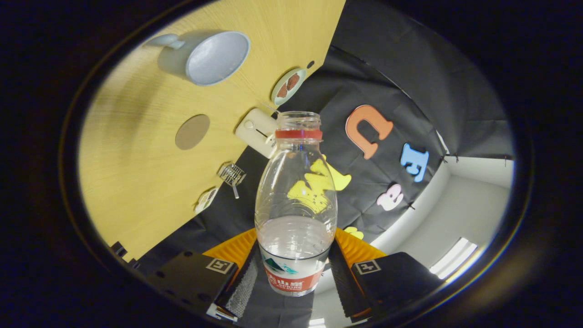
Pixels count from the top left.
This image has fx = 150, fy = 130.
[request] Find the real distance, not the image one, between the spot at pixel 350,219 and the round brown coaster at pixel 192,131. (Unit: centimeters)
[reply] 114.7 cm
[request] Judging from the image, how far is the spot at pixel 353,107 from the spot at pixel 372,236? (Unit: centimeters)
[reply] 124.9 cm
[request] Is the round brown coaster at pixel 192,131 more in the foreground than the spot at pixel 353,107? (Y/N)
[reply] Y
[request] Are the camera and the spot at pixel 285,260 more than 4.6 cm apart? (Y/N)
[reply] Y
[request] Which of these two is further from the camera: the spot at pixel 380,163, the spot at pixel 191,146?
[reply] the spot at pixel 380,163
[request] For this image, is the spot at pixel 350,219 less than 60 cm away from the camera? (Y/N)
[reply] N
[request] What's the camera depth reading for the spot at pixel 349,207? (Unit: centimeters)
[reply] 99.6 cm
